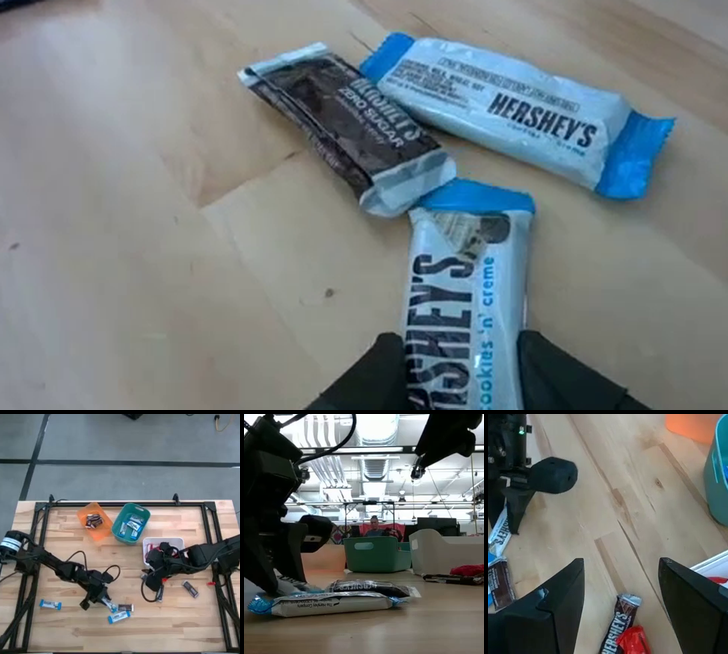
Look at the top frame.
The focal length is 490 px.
The true width of the dark brown bar at 347,128 is 25 mm.
The range from the camera to the light blue-and-white candy bar at 464,302 is 110 mm.
